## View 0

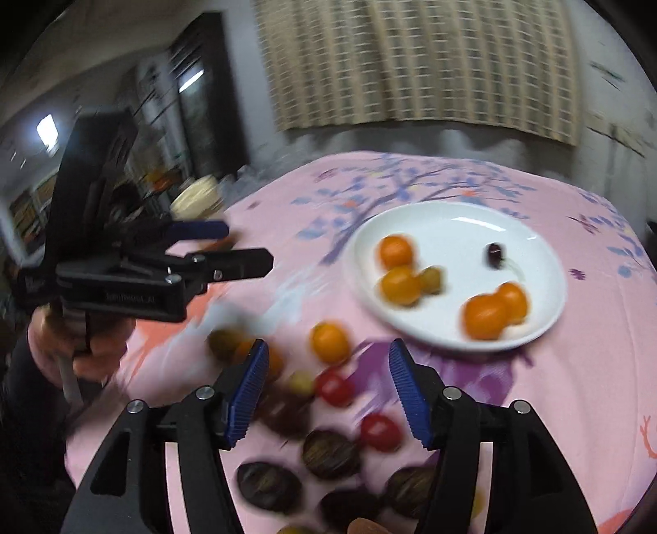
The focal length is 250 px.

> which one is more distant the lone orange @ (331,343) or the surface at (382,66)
the surface at (382,66)
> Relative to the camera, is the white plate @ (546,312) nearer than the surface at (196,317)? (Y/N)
Y
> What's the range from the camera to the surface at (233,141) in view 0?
approximately 1380 mm
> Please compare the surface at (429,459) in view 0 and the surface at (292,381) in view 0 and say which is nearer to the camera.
the surface at (429,459) in view 0
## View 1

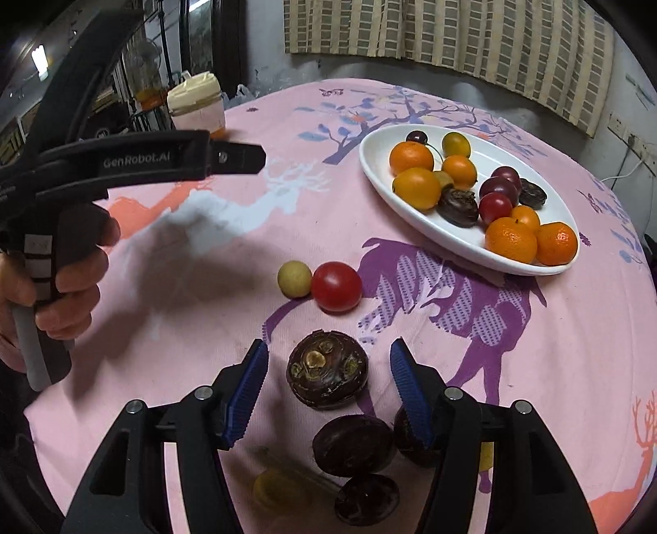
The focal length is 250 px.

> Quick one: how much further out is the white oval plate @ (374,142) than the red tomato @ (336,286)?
approximately 100 mm
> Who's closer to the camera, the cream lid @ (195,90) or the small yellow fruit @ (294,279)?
the small yellow fruit
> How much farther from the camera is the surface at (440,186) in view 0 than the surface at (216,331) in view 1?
288 mm
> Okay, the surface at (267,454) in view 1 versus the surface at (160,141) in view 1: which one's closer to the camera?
the surface at (160,141) in view 1
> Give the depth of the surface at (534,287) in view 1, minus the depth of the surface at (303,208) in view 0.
-307 mm
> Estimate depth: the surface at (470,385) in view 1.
approximately 124 mm
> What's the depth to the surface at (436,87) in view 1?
approximately 748 mm
